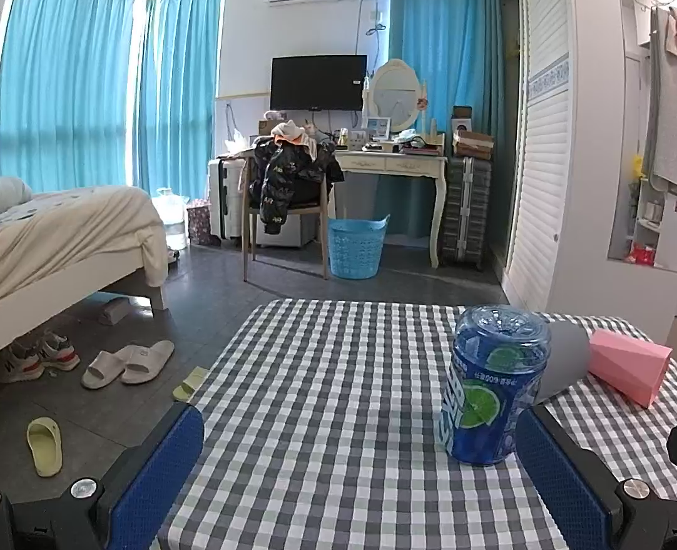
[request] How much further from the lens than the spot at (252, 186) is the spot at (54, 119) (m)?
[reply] I'd say 0.40 meters.
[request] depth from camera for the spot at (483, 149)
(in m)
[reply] The spot at (483, 149) sits about 2.22 meters away.
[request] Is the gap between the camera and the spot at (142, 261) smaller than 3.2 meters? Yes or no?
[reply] Yes
